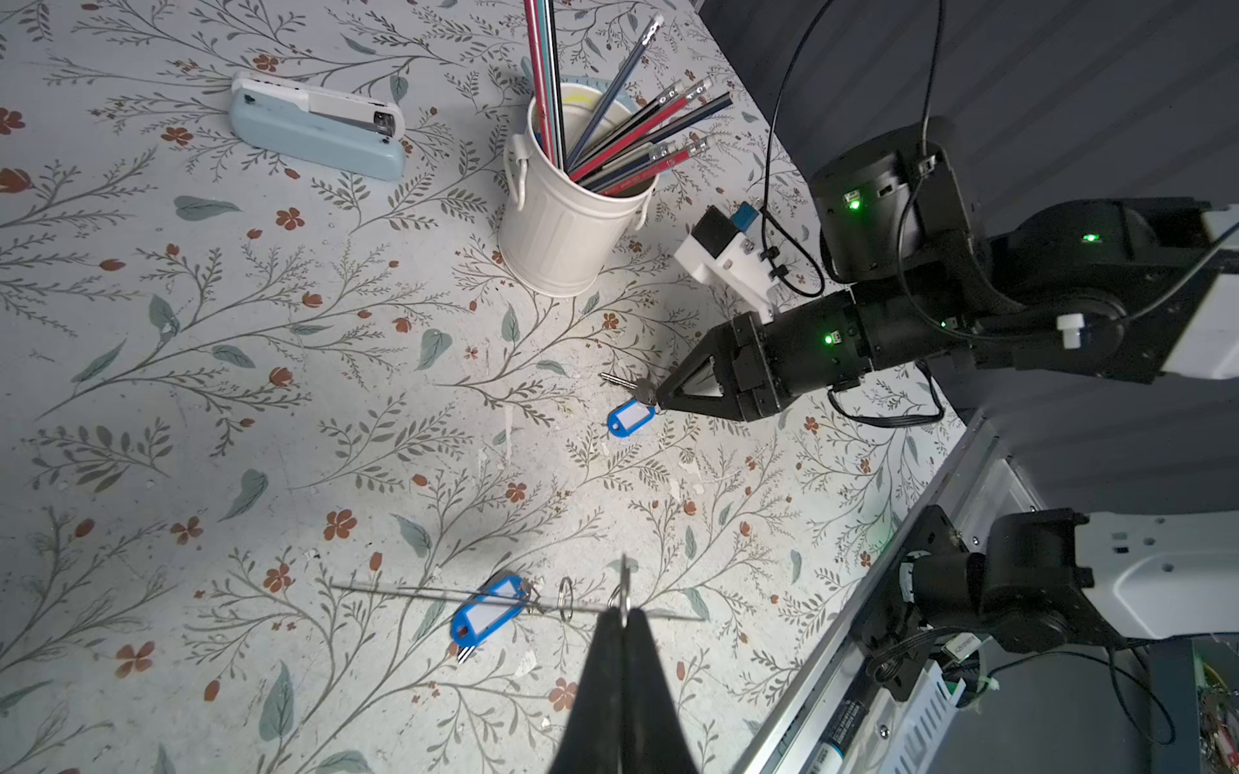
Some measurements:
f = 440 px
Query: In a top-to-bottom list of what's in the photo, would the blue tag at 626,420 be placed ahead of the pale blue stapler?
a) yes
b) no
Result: b)
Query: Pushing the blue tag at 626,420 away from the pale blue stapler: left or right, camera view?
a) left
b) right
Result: b)
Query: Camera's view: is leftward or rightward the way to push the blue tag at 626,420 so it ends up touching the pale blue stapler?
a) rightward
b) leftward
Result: b)
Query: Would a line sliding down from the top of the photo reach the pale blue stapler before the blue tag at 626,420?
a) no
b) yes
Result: b)
